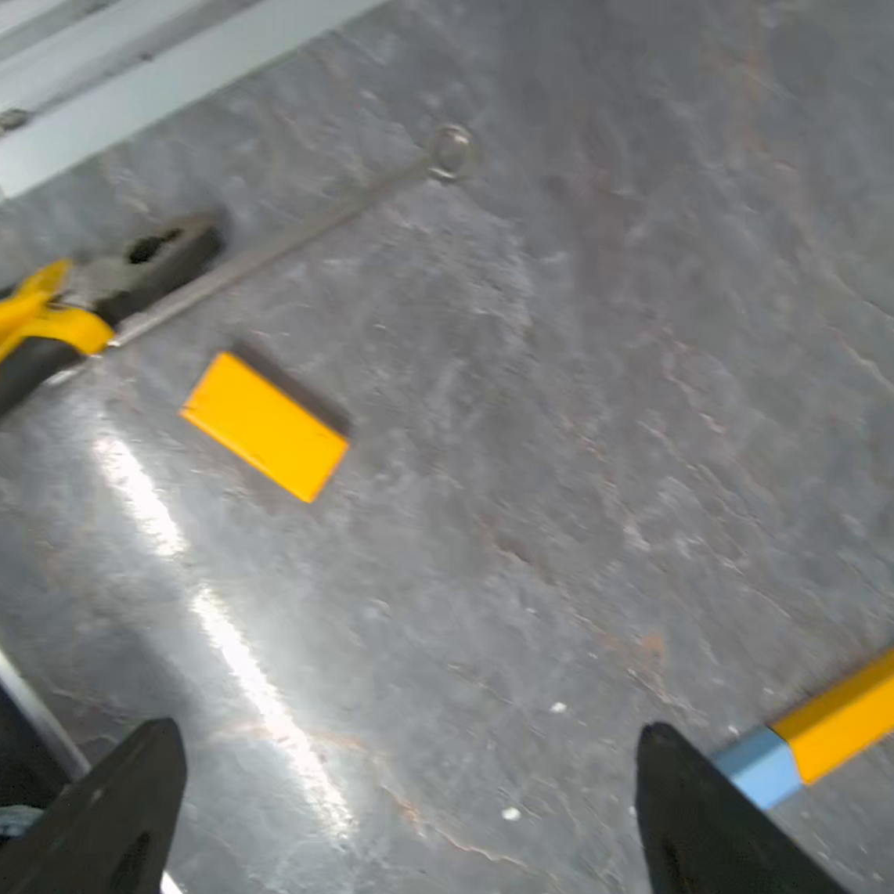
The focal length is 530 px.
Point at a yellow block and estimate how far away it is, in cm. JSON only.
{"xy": [238, 409], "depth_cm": 20.7}
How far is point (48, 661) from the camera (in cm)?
22.6
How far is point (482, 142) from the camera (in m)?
0.221
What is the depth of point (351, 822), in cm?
26.1
